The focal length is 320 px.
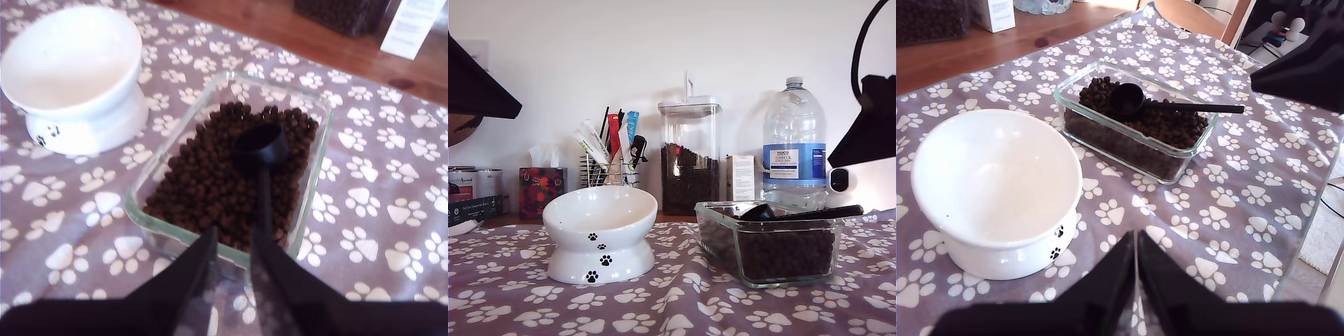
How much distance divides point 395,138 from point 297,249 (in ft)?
0.776

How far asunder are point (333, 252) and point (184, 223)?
128 mm

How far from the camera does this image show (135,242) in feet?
0.819

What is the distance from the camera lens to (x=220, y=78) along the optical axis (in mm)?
302

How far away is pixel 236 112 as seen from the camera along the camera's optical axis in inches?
12.31

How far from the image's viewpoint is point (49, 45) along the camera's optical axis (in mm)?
318

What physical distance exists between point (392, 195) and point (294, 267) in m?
0.252

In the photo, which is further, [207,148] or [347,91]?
[347,91]

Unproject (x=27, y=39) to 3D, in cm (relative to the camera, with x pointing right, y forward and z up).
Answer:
(-19.6, 30.8, 12.6)

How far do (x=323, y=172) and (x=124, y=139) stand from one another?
0.202 metres

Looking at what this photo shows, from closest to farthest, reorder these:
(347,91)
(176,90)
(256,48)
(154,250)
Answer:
(154,250)
(176,90)
(347,91)
(256,48)

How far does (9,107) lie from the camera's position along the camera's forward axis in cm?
33.9

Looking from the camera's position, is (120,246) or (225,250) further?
(120,246)

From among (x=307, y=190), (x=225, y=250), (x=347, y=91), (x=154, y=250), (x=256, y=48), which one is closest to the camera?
(x=225, y=250)

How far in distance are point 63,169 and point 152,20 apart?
1.007ft

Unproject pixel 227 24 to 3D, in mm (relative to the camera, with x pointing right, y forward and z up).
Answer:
(-2, 513, 235)

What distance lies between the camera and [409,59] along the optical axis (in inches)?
19.20

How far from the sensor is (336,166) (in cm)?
32.4

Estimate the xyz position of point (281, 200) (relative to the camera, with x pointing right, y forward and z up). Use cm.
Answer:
(4.0, 23.6, -2.3)

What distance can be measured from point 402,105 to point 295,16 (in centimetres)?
26.1

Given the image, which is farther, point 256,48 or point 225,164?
point 256,48

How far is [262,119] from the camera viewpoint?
305mm

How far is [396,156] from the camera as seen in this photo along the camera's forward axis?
340 millimetres
